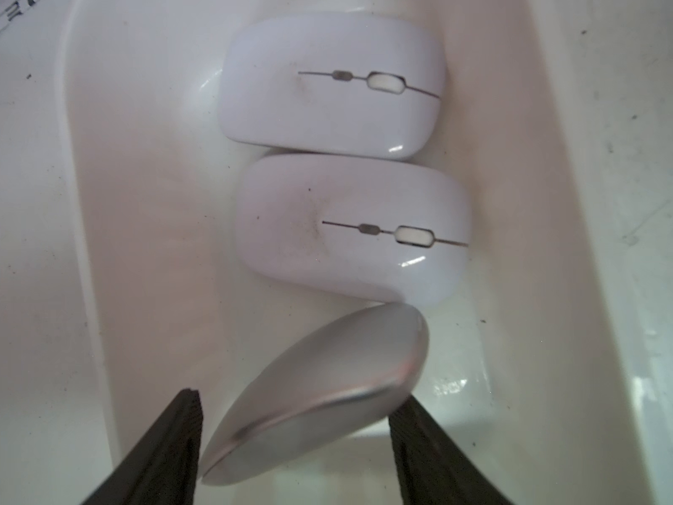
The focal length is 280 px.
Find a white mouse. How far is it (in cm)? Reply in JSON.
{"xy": [333, 81], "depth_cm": 12.0}
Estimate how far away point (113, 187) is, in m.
0.123
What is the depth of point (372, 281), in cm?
11.8
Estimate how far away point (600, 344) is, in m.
0.069
